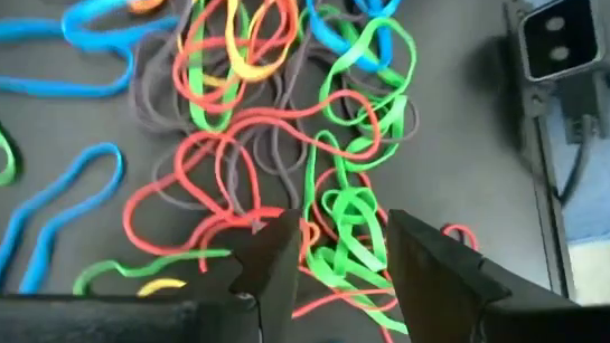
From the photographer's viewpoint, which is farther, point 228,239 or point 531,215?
point 531,215

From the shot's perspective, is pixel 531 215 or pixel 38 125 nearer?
pixel 38 125

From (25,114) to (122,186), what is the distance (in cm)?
5.1

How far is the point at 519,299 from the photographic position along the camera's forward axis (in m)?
0.059

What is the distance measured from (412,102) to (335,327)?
5.31 inches

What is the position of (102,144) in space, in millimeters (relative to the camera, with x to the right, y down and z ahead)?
(-91, -12, 160)

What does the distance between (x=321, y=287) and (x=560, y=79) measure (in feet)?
0.617

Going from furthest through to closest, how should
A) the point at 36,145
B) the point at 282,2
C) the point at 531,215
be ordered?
the point at 531,215 > the point at 282,2 > the point at 36,145

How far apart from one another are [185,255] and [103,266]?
1.36 inches

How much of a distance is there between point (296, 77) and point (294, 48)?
18mm

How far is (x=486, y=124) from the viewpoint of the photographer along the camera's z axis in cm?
23.5

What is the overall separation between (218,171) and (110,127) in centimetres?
5.3

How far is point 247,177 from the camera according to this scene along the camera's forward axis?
7.14 inches

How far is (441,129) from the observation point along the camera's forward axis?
223 mm

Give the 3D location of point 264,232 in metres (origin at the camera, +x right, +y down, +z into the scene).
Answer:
(-0.010, 0.015, 0.091)

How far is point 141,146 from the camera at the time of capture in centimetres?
16.7

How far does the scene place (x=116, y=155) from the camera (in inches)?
6.43

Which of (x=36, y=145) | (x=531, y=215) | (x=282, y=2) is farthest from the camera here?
(x=531, y=215)

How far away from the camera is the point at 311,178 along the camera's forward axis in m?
0.188

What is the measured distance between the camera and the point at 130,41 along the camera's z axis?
0.533ft

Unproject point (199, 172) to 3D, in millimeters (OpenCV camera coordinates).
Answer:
(-51, 0, 174)

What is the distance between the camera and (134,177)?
6.51 inches

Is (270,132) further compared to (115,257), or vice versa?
(270,132)
